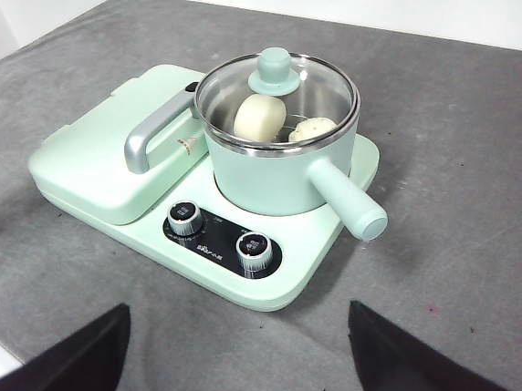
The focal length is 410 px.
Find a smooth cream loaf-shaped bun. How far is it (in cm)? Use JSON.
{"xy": [261, 114], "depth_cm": 42.8}
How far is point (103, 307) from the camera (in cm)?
43.8
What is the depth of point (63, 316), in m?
0.44
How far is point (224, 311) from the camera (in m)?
0.42
